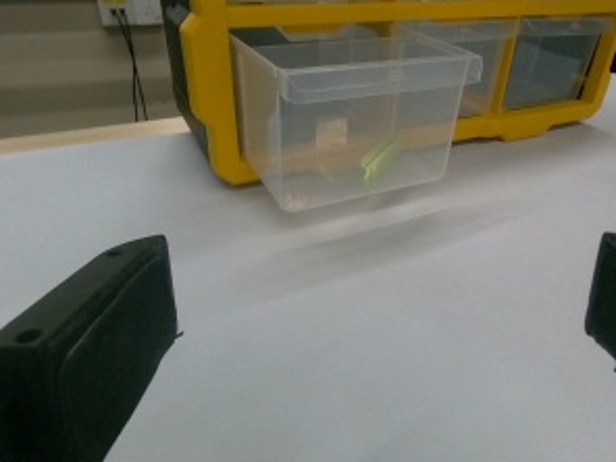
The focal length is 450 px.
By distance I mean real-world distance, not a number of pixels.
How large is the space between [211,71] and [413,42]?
0.131 metres

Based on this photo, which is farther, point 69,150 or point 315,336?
point 69,150

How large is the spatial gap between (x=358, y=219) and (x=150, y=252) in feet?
0.719

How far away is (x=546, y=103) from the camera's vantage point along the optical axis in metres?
0.425

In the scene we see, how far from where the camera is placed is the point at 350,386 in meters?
0.190

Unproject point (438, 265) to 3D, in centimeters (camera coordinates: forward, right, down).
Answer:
(25.7, 7.5, 2.0)

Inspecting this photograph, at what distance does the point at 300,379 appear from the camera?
0.632ft

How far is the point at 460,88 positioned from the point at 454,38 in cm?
10.0

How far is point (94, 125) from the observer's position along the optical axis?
4.411ft

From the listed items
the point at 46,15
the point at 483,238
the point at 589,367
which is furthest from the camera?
the point at 46,15

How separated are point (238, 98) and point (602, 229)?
0.253 m

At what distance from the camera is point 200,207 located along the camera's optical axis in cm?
30.9

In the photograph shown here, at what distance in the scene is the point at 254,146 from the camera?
0.277 metres

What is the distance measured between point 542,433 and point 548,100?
1.178 feet

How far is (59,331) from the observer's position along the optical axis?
63 mm

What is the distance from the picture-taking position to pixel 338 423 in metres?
0.176

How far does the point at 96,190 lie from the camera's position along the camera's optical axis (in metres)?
0.328

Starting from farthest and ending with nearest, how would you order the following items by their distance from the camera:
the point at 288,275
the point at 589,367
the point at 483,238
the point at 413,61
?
the point at 483,238 → the point at 288,275 → the point at 413,61 → the point at 589,367

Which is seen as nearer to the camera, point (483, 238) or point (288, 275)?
point (288, 275)

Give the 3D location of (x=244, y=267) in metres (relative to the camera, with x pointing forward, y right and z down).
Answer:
(0.255, -0.035, 0.020)

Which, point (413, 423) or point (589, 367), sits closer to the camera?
point (413, 423)

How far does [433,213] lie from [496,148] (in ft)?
0.453

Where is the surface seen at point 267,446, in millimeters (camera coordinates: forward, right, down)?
(168, -15, 79)
